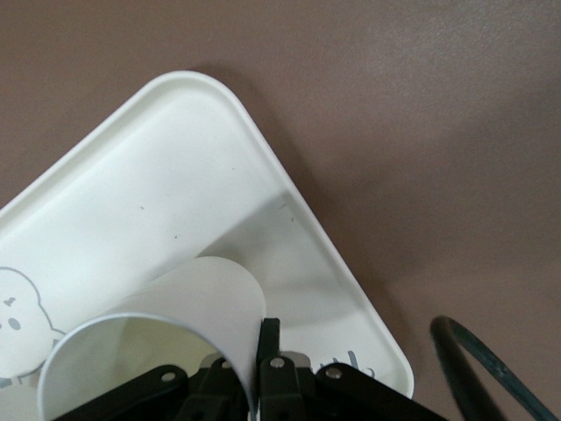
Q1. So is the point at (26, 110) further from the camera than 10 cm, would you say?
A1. yes

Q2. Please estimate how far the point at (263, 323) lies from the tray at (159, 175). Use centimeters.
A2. ~9.6 cm

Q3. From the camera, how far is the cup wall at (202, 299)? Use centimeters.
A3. ~12.9 cm

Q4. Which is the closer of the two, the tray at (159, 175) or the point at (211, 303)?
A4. the point at (211, 303)

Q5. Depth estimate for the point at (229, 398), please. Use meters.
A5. ~0.094 m

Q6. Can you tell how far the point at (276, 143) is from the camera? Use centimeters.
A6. ~17.2 cm

